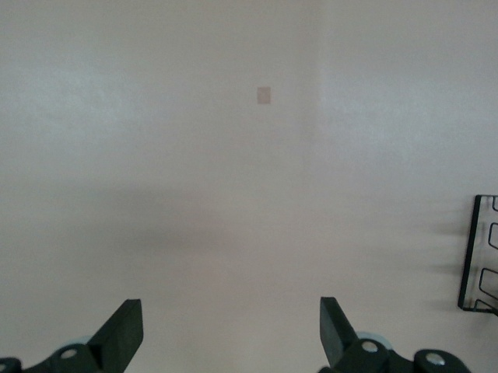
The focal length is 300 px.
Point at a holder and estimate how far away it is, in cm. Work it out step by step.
Pixel: (478, 252)
Endpoints: (477, 195), (477, 311)
Apparent span = 311 - 195 = 116 px
Physical span ≈ 22.8 cm
Distance = focal length * physical span / apparent span = 300 * 22.8 / 116 = 59.0 cm
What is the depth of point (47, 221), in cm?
58.1
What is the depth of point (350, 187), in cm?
55.7
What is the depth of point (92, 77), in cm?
54.1
